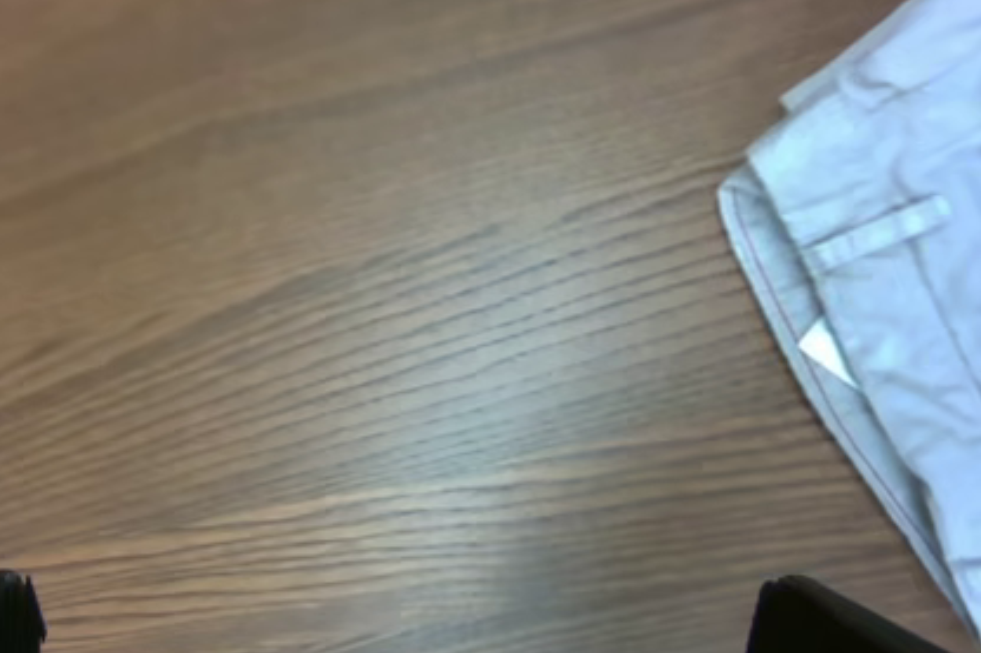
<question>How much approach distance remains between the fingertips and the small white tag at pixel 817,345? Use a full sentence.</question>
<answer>In the gripper's forward direction, the gap from the tips to the small white tag at pixel 817,345 measures 23.5cm.</answer>
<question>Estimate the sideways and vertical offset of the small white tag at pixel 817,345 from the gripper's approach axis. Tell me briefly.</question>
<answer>You'd move 18.6cm right and 7.4cm down.</answer>
